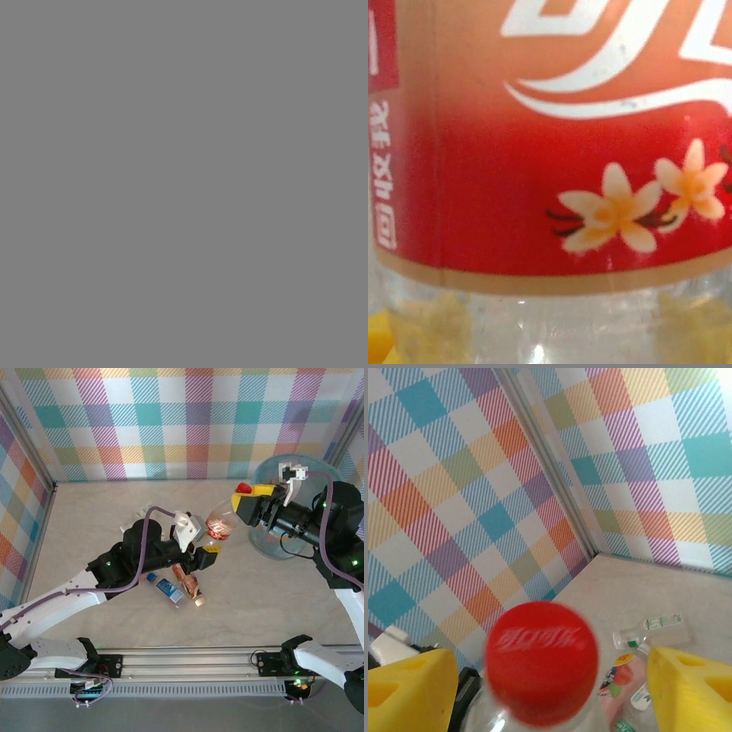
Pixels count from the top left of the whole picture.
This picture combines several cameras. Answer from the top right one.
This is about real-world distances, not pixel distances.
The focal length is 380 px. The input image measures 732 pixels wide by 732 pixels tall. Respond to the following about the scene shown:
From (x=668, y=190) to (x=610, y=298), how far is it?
19mm

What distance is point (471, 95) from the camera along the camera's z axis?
0.172 ft

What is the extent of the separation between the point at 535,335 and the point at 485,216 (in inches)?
0.72

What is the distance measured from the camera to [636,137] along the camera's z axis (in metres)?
0.06

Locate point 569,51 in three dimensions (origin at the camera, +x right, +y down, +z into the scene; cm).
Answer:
(0.3, -1.8, 5.1)

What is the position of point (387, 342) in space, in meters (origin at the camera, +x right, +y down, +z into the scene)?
(-0.030, 0.030, 0.071)

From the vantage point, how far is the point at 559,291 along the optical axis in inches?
2.14

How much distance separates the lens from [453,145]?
0.178 feet

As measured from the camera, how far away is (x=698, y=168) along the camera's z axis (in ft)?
0.20

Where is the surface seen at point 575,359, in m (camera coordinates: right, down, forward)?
(0.004, 0.025, 0.053)

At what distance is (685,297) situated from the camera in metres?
0.06

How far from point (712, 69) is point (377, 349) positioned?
78mm

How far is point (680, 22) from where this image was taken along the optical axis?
0.06m

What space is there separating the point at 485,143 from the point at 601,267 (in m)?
0.03

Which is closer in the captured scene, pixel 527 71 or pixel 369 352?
pixel 527 71

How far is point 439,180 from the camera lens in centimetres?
5.6

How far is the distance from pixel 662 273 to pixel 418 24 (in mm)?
53

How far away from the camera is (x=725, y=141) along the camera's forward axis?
0.06 meters
